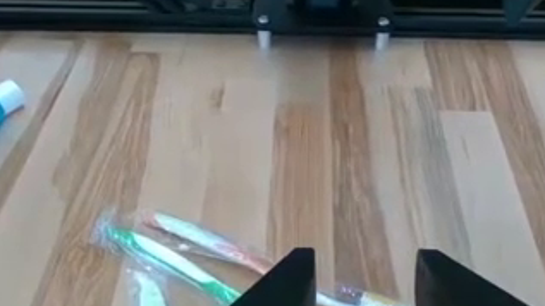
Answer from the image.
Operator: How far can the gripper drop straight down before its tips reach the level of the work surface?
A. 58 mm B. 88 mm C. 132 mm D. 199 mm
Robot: D
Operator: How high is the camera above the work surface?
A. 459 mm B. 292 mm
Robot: B
